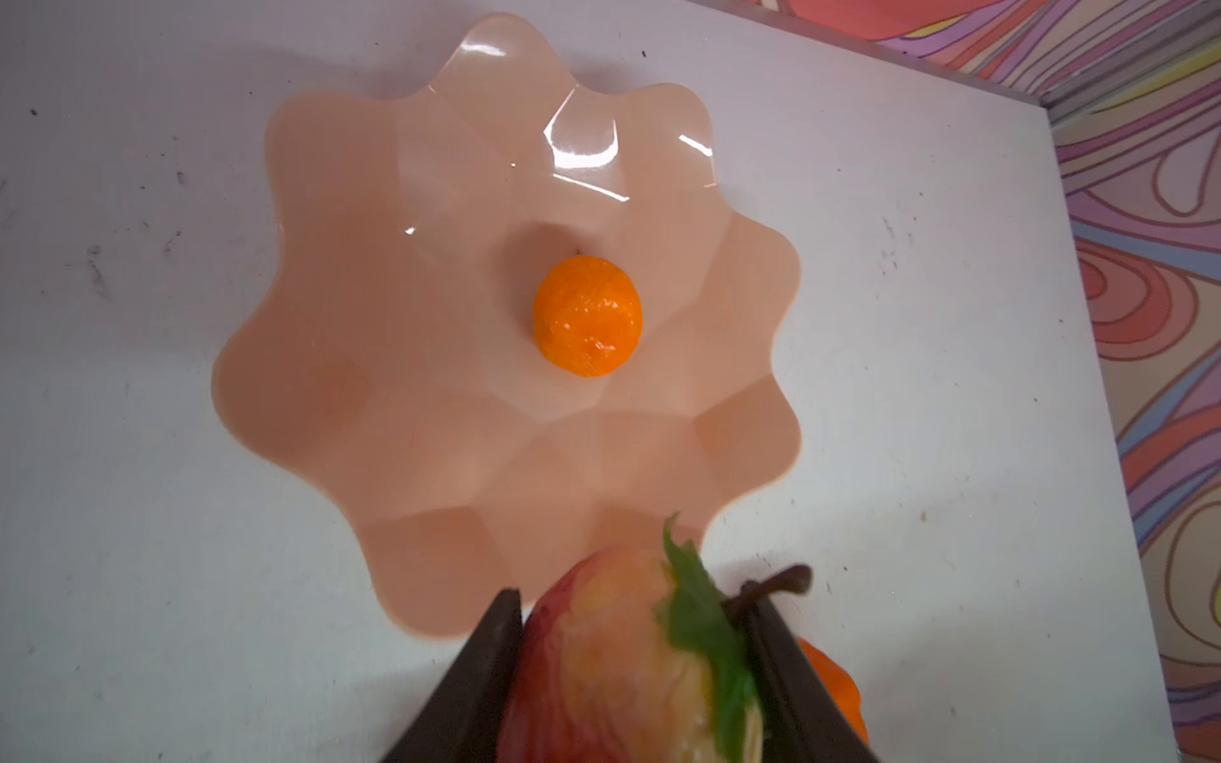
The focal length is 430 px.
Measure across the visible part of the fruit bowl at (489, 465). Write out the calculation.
Physical size ~ 24.6 cm
Edges: (230, 431), (743, 216)
Size in pixels = sqrt((743 - 230)**2 + (431 - 216)**2) = 556 px
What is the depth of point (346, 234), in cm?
17.6
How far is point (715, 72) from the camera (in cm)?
32.3
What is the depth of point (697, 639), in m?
0.072
